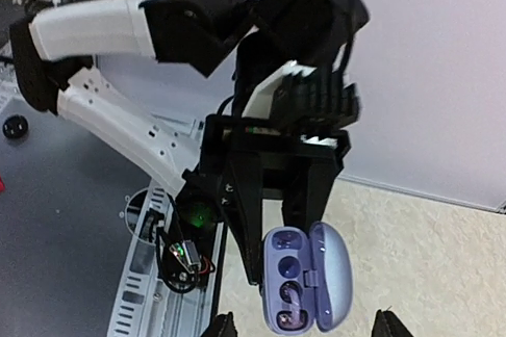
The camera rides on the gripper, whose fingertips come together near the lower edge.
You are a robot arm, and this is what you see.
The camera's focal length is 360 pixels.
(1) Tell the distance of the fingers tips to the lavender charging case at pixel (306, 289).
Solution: The Euclidean distance from the gripper fingertips to the lavender charging case at pixel (306, 289) is 9.5cm.
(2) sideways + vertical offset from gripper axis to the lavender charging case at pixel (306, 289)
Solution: The in-plane displacement from the gripper axis to the lavender charging case at pixel (306, 289) amounts to 0.3cm right and 6.1cm down.
